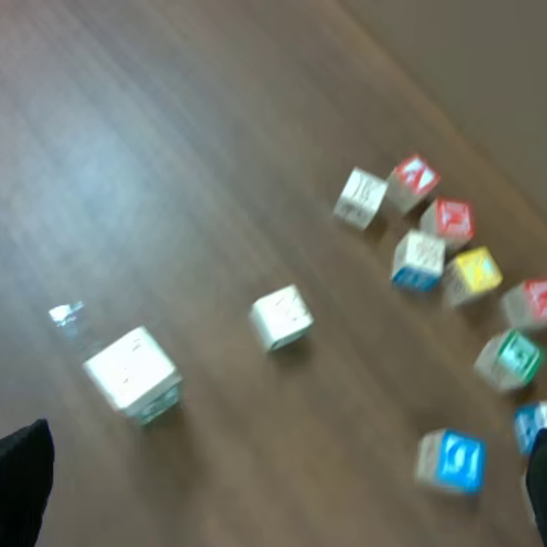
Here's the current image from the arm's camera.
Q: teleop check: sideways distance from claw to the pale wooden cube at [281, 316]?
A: left 0.8cm
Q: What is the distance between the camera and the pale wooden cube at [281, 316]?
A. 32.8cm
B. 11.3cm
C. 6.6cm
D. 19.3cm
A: A
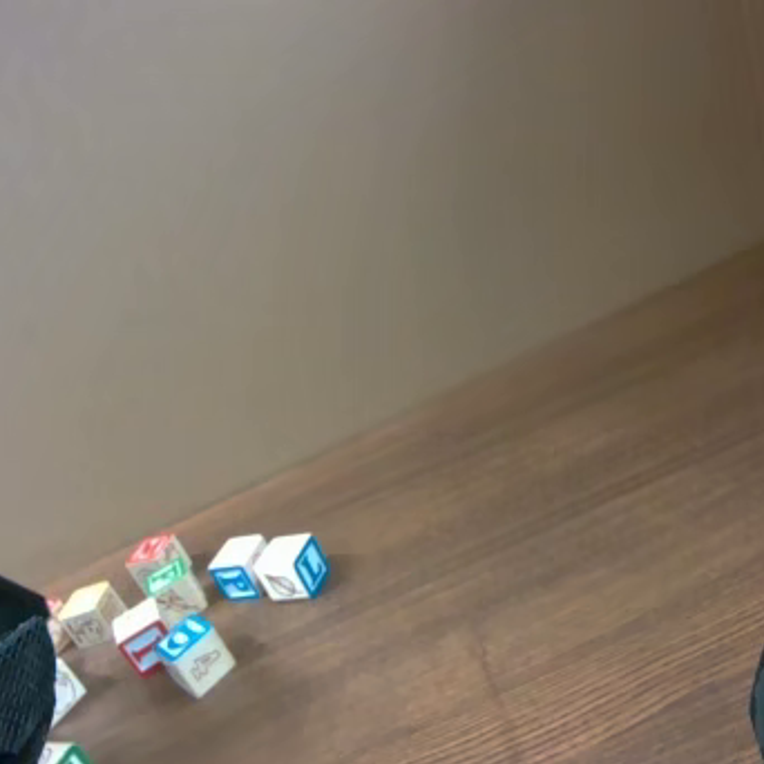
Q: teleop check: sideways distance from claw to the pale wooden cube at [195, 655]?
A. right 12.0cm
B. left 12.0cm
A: B
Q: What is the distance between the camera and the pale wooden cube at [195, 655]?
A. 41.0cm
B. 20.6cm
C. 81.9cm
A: A
